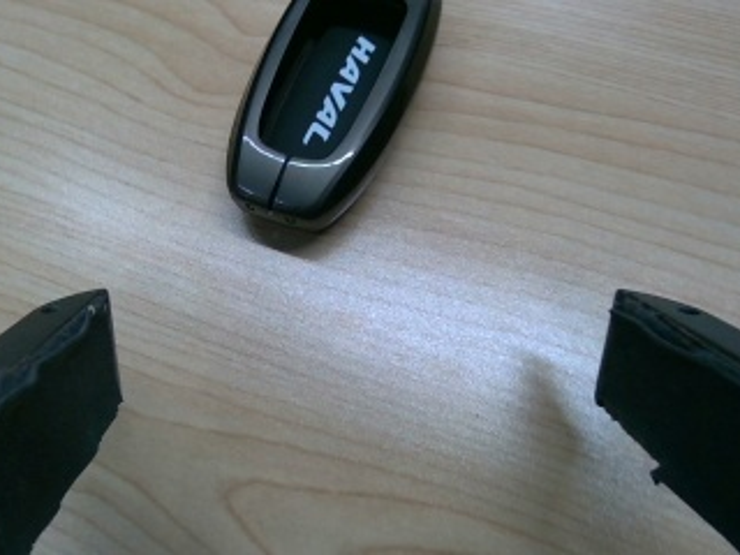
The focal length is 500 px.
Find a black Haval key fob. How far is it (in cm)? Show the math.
Pixel: (338, 75)
Endpoints: (257, 66), (391, 128)
Apparent size = sqrt((391 - 257)^2 + (128 - 66)^2) = 148 px
True size: about 3.8 cm
Depth = focal length * true size / apparent size = 500 * 3.8 / 148 = 12.8 cm
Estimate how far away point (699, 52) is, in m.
0.140
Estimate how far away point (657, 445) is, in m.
0.075
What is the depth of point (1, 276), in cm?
13.1
